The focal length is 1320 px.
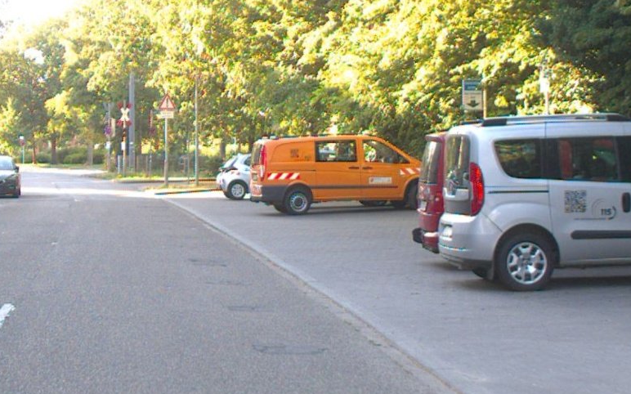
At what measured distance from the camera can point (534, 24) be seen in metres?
26.0

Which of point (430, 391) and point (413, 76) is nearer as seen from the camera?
point (430, 391)

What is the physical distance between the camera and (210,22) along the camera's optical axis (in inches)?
1982

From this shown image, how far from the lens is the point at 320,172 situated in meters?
34.4

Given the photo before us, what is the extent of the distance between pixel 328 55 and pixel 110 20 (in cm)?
2303

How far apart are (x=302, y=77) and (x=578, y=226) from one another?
28.1 meters

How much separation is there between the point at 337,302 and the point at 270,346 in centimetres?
369

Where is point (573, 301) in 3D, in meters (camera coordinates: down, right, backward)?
(1.00, 2.60, -13.81)

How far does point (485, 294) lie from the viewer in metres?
14.5

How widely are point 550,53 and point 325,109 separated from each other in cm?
1593

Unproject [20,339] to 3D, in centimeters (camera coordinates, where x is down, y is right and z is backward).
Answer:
(113, -245, -1080)

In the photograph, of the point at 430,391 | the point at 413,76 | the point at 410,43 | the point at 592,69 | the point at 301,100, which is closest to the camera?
the point at 430,391

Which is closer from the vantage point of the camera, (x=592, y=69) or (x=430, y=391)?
(x=430, y=391)

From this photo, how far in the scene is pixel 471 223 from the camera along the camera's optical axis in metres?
15.2

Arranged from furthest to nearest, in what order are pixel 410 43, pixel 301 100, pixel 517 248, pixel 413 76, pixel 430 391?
pixel 301 100 → pixel 413 76 → pixel 410 43 → pixel 517 248 → pixel 430 391

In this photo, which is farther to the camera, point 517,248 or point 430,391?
point 517,248

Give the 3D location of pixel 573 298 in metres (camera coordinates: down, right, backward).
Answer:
(0.99, 2.62, -13.98)

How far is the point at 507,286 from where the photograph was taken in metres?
15.3

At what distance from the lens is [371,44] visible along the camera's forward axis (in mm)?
36122

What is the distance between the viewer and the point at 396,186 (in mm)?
34865

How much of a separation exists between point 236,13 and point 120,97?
27213 millimetres

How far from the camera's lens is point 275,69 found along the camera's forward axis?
42.6m

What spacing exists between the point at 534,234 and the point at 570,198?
546 millimetres
